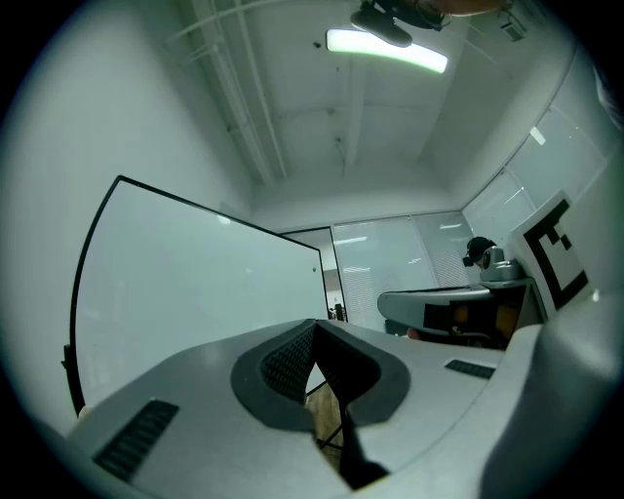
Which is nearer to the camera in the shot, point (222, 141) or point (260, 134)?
point (222, 141)

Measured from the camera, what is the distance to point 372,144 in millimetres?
2013

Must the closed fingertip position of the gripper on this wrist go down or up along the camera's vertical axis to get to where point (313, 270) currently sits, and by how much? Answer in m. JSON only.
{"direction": "down", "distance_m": 0.096}

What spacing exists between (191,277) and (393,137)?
114.86 inches

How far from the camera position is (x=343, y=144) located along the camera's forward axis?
6.609 ft

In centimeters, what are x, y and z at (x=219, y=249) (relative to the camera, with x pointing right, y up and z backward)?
(-37.4, -0.3, -52.8)

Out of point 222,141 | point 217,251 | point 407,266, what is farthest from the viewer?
point 407,266

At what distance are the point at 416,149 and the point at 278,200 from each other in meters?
2.608

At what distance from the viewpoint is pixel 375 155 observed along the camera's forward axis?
219.5cm

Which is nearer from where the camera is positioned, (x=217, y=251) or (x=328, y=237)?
(x=217, y=251)

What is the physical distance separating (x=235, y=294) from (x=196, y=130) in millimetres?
1494

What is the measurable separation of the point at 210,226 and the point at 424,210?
266.2cm

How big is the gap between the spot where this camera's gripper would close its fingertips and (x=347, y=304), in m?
1.748

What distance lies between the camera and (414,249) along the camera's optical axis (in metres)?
1.823

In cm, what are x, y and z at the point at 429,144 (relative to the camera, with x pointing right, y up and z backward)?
(206.8, 186.1, -190.9)

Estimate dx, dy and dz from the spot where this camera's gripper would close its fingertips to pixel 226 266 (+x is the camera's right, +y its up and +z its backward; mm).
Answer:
(-353, -19, -421)

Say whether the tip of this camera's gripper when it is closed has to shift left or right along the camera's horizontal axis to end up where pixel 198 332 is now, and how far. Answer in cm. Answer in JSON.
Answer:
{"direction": "left", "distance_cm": 38.4}

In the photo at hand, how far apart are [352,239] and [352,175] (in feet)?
3.692

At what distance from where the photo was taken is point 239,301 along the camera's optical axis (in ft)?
1.722

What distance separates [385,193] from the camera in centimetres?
211.0

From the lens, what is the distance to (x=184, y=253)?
0.412 metres

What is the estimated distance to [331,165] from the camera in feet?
7.728

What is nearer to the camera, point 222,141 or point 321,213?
point 222,141

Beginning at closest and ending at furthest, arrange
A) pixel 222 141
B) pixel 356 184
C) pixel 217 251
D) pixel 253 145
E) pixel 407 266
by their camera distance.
1. pixel 217 251
2. pixel 222 141
3. pixel 253 145
4. pixel 407 266
5. pixel 356 184

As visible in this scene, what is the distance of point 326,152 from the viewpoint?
2.130 meters

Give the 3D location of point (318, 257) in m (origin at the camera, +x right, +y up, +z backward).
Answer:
(0.031, -0.070, -1.072)

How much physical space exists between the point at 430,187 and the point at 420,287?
70.42 inches
